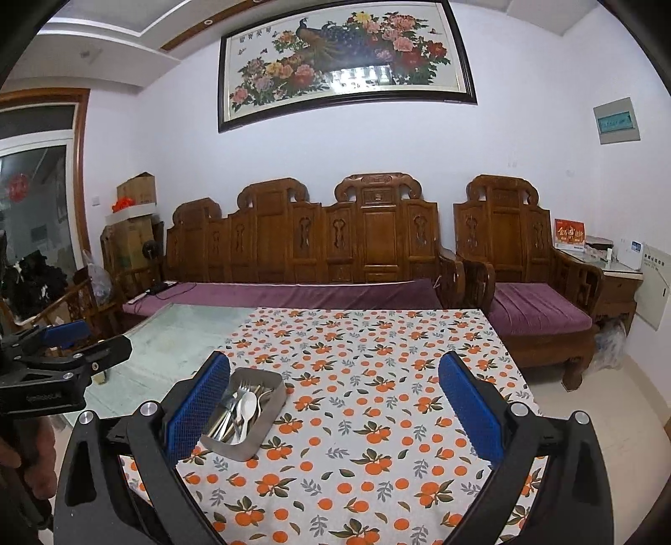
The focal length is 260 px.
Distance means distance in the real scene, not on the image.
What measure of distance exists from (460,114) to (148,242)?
2.394 meters

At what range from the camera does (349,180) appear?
4.847ft

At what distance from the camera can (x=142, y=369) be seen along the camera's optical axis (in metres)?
0.598

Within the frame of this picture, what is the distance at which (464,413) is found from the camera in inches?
3.33

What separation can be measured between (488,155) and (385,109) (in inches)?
27.57

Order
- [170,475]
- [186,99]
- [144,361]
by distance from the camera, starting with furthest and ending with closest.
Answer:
[186,99], [144,361], [170,475]

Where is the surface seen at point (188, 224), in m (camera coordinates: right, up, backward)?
(-1.176, 0.472, -1.813)

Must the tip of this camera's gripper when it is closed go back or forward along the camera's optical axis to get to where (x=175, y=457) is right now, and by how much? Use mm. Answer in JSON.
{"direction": "back", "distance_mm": 72}

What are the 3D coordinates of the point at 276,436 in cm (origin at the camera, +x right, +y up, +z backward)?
(-10.5, -28.4, -41.0)

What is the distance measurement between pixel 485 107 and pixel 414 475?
1843 millimetres

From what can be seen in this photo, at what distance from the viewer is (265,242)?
5.451 ft

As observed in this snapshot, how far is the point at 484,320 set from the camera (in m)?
0.739

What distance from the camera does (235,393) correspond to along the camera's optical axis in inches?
19.24

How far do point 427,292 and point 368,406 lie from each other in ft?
3.005

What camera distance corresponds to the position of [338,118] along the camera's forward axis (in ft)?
4.570

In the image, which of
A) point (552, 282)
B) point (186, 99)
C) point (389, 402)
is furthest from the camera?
point (186, 99)

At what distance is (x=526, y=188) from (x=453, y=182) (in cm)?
51.3

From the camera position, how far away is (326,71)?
4.207 feet

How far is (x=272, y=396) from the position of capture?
0.451 m

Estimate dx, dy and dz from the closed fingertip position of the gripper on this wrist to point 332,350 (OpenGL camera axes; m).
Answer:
(-0.004, -0.147, -0.556)

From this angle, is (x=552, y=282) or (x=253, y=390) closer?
(x=253, y=390)

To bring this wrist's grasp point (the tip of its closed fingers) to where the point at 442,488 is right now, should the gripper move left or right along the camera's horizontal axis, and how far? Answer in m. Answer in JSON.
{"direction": "right", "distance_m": 0.163}

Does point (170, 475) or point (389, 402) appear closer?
point (170, 475)

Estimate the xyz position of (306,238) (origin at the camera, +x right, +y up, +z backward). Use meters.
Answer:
(-0.169, 0.278, -1.592)

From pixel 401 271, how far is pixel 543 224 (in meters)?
1.014

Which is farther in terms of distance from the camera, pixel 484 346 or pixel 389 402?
pixel 484 346

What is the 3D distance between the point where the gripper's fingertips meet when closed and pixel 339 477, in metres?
0.332
